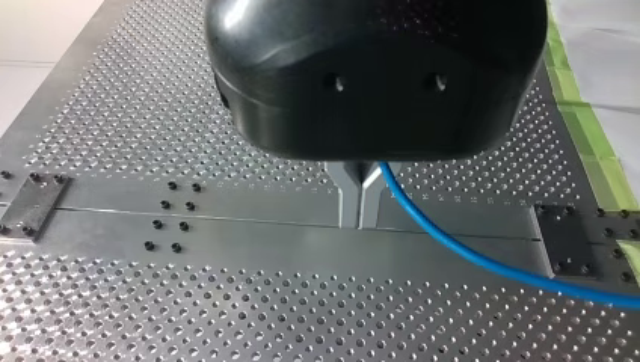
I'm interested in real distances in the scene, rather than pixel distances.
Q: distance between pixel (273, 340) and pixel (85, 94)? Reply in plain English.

The real-world distance between pixel (273, 340) and pixel (85, 94) is approximately 0.489 metres.

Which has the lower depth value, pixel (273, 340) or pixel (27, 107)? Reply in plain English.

Looking at pixel (273, 340) and pixel (27, 107), what sits nearer the lens is pixel (273, 340).

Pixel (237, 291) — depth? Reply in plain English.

Pixel (237, 291) sits 0.482 metres from the camera.

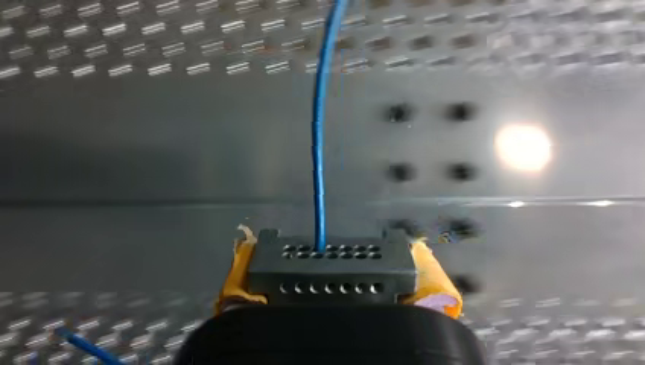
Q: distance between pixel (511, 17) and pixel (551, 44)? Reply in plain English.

The real-world distance between pixel (511, 17) and pixel (551, 44) is approximately 0.023 metres.

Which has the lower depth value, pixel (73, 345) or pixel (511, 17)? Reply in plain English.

Looking at pixel (73, 345) and pixel (511, 17), what sits nearer the lens is pixel (511, 17).

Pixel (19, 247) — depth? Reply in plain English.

Pixel (19, 247) sits 0.250 metres from the camera.

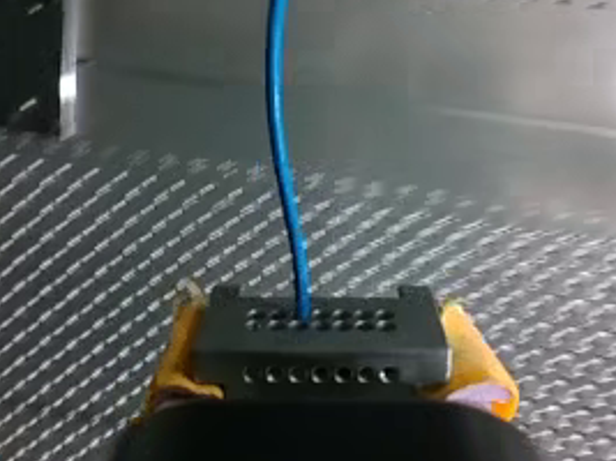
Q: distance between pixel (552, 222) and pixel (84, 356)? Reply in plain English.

The real-world distance between pixel (552, 222) and pixel (84, 356) is approximately 0.345 metres.

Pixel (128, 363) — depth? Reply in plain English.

Pixel (128, 363) sits 0.515 metres from the camera.

